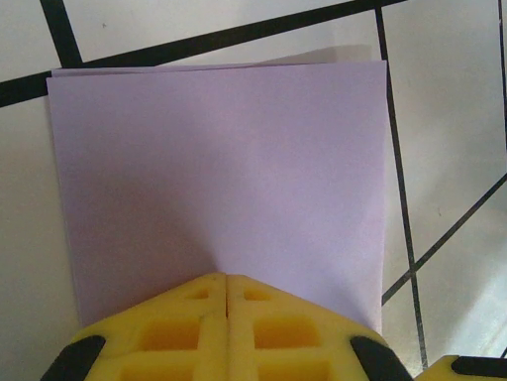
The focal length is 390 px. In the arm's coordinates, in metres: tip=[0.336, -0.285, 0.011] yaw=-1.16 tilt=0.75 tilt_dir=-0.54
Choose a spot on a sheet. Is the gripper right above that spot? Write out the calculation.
Sheet: at (218, 180)
Where the gripper would land: (217, 292)
Offset right in the picture ≈ -0.001 m
Offset up in the picture ≈ 0.028 m
Picture right, in the arm's axes = (cos(yaw), sin(yaw)) = (cos(-1.16), sin(-1.16)) = (0.399, -0.917)
Picture up, in the arm's axes = (-sin(yaw), cos(yaw)) = (0.917, 0.399)
Move = offset right × picture right + offset up × picture up = -0.001 × (0.399, -0.917) + 0.028 × (0.917, 0.399) = (0.025, 0.012) m
Goal = tip + move = (0.336, -0.285) + (0.025, 0.012) = (0.361, -0.273) m
Distance to move = √(0.025² + 0.012²) = 0.028 m
Lined up (within 0.02 m)? 0.028 ≥ 0.02, so no
